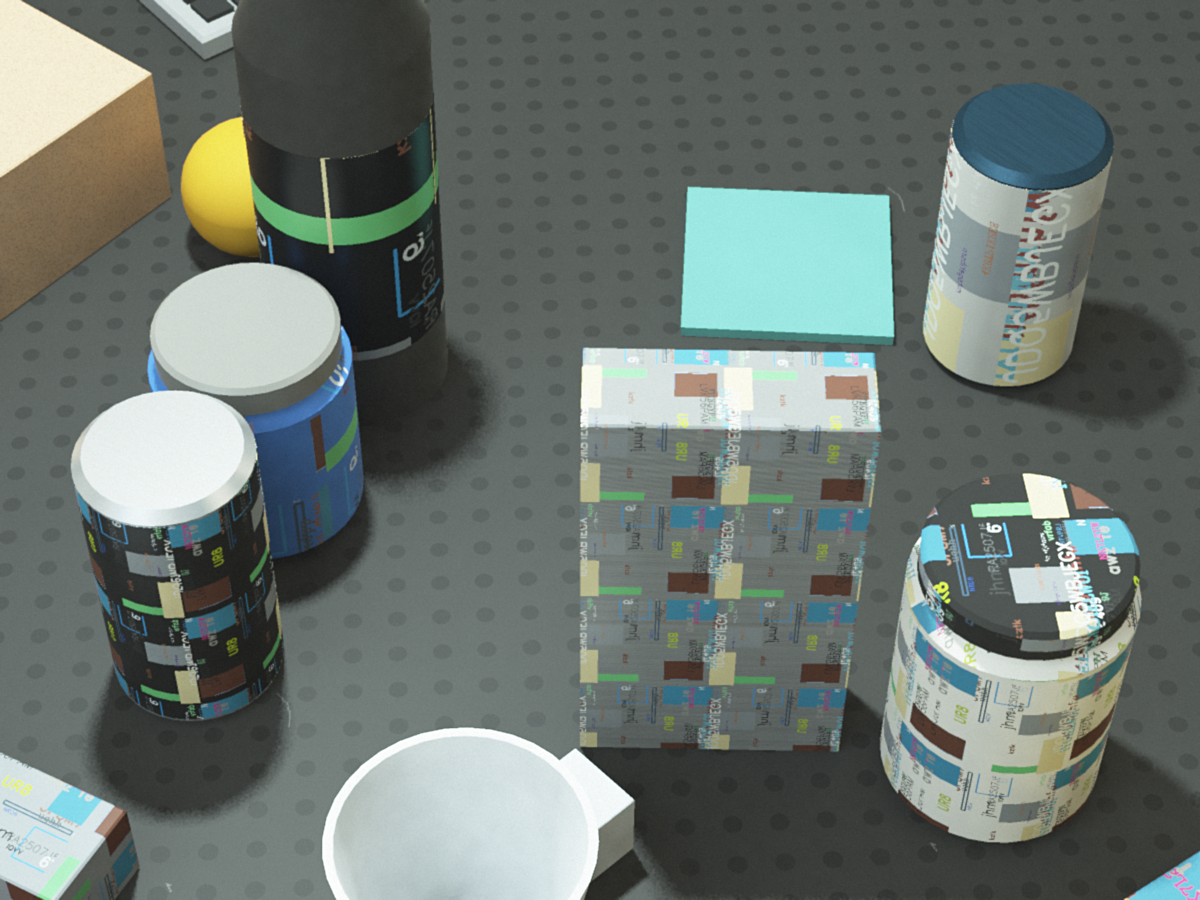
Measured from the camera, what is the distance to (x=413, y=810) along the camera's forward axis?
2.810 ft

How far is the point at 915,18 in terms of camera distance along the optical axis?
1.251 meters

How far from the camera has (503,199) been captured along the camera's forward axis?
1.154 m

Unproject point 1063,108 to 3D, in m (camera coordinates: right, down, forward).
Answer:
(0.191, -0.141, 1.011)

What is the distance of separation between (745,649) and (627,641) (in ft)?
0.142

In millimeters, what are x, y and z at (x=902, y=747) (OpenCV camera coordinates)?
(111, 109, 900)

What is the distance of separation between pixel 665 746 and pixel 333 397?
186 mm

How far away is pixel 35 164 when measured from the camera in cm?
106.5

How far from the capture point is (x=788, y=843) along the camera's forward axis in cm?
91.1

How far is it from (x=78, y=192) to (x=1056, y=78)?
0.481 m

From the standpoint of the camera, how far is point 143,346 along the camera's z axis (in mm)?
1086

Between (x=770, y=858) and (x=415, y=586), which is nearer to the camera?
(x=770, y=858)

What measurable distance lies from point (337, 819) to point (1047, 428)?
390 millimetres

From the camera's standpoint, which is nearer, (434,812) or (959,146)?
(434,812)

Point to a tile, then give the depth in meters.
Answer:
(787,266), 1.116 meters

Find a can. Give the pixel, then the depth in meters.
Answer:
[1015, 233], 1.002 meters

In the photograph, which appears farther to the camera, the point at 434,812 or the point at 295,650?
the point at 295,650

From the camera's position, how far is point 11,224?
1071mm

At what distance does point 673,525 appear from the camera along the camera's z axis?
844 mm
